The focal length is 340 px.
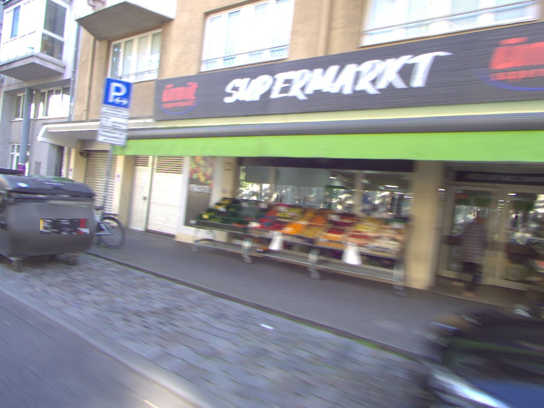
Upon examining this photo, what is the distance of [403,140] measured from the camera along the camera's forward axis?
4.35 metres

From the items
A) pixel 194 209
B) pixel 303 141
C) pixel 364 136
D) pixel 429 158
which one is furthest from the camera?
pixel 194 209

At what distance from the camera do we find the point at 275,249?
22.2 ft

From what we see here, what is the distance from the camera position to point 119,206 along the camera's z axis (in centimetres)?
1191

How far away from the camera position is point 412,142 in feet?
14.1

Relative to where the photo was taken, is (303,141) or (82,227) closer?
(303,141)

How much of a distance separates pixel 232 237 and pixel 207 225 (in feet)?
4.22

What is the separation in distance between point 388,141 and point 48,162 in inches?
659

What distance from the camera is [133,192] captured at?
39.8 feet

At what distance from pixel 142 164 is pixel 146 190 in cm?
126

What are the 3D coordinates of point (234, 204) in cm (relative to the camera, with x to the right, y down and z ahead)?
(-97, 1, 874)

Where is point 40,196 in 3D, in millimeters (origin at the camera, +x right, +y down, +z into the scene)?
(-3661, -119, 5528)

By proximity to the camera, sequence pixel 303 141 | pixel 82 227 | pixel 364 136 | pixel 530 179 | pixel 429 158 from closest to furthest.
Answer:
1. pixel 429 158
2. pixel 364 136
3. pixel 303 141
4. pixel 82 227
5. pixel 530 179

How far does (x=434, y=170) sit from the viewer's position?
6217 millimetres

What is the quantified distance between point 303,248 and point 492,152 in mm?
4748

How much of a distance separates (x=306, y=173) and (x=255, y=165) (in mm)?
3766

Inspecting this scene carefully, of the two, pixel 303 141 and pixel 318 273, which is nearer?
pixel 303 141

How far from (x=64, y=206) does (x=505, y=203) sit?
865 cm

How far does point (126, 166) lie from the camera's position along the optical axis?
12.0 meters

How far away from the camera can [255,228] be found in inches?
290

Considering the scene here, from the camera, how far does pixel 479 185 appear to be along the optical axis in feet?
24.2

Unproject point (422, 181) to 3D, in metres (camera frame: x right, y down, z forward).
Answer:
(2.91, -0.42, 6.34)

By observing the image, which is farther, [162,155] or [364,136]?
[162,155]
